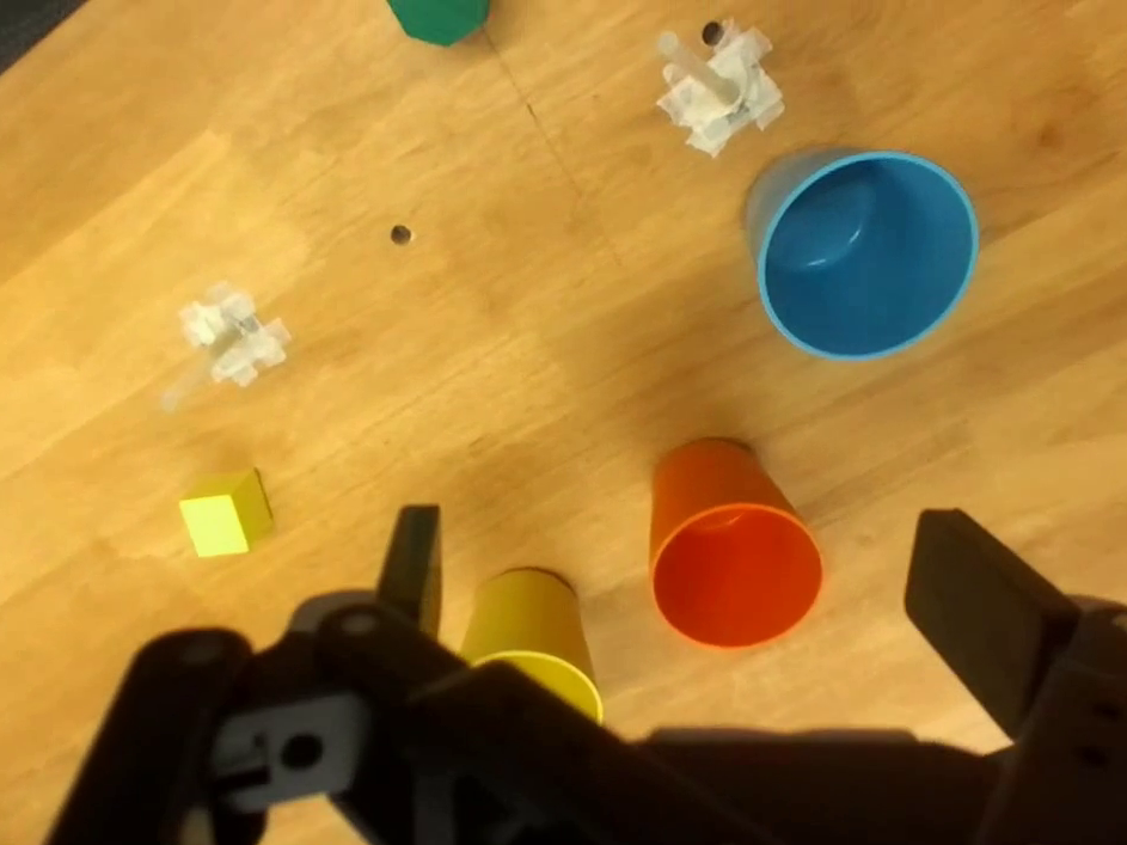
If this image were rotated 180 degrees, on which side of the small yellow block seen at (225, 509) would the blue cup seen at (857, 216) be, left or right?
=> Left
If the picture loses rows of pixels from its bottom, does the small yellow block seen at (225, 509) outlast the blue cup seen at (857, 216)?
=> No
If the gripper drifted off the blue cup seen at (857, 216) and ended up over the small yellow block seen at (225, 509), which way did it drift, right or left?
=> Left
